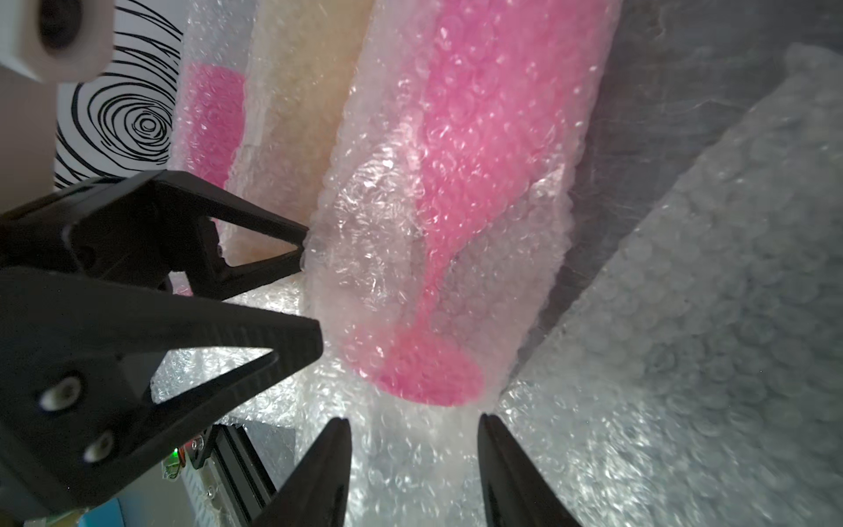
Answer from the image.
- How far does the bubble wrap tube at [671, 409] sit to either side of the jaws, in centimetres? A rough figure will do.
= right by 11
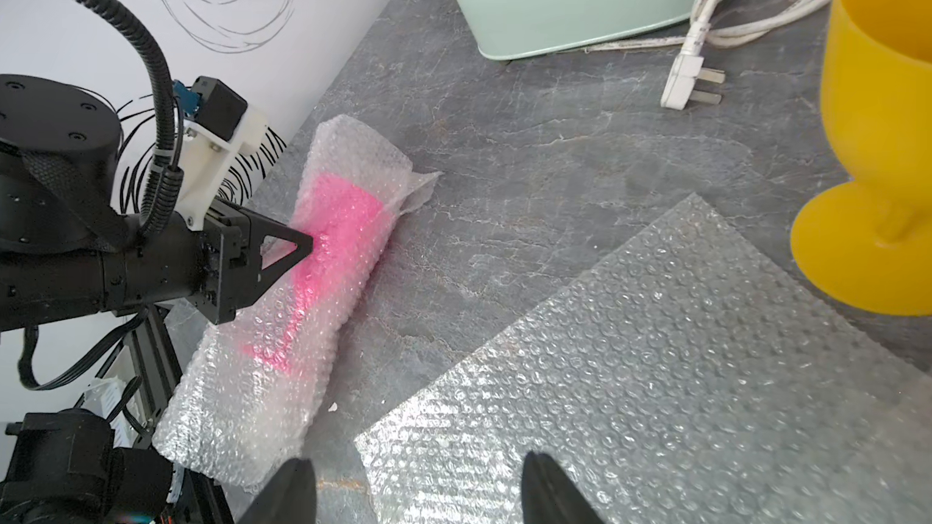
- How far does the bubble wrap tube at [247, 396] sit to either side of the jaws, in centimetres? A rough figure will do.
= left by 14
